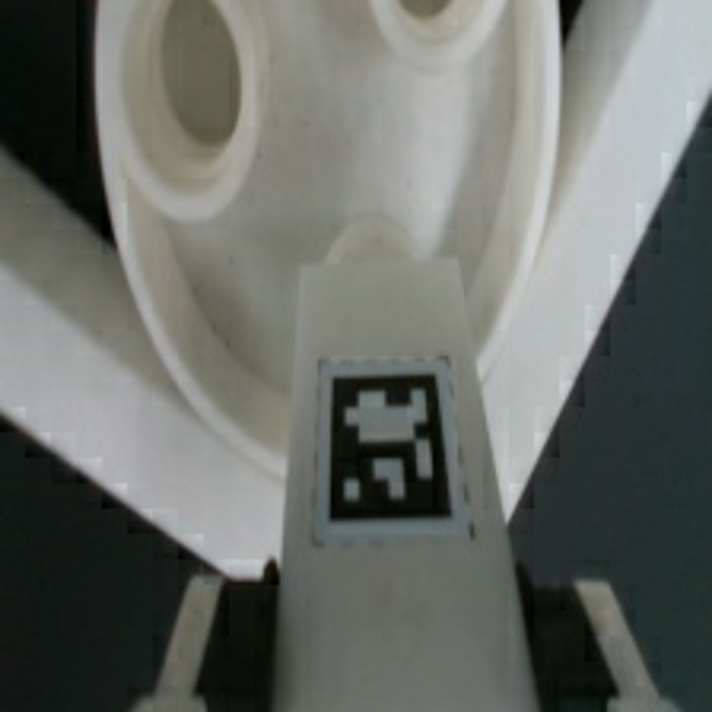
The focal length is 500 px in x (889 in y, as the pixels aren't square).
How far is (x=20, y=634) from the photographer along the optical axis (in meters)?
0.167

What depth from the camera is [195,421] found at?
125 mm

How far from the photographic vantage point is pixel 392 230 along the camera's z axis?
5.41 inches

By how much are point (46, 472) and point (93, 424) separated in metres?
0.046

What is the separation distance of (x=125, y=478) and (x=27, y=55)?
0.066 m

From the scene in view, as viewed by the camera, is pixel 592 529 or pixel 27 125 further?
pixel 592 529

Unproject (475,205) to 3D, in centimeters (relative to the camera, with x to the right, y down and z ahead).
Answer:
(3.1, -2.2, 13.6)

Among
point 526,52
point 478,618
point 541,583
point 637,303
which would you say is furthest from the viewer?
point 541,583

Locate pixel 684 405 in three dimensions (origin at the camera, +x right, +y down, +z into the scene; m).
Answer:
(0.111, 0.011, 0.172)

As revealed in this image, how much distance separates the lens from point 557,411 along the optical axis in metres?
0.133

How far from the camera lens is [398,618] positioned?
0.221 ft

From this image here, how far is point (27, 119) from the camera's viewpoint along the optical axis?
0.432 ft

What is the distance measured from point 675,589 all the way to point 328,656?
0.178 m

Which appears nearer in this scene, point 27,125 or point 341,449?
point 341,449

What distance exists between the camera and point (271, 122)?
130 millimetres

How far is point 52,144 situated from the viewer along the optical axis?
13.4 cm

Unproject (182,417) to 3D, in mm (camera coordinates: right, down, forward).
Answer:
(-44, 9, 124)

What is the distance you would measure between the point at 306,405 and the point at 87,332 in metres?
0.067

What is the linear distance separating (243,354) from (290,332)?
0.54 inches

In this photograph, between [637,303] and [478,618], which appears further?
[637,303]

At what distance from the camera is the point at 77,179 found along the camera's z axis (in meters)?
0.136

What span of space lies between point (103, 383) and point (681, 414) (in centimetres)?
18.0

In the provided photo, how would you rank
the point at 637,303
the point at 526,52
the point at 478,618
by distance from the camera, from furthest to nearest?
the point at 637,303, the point at 526,52, the point at 478,618
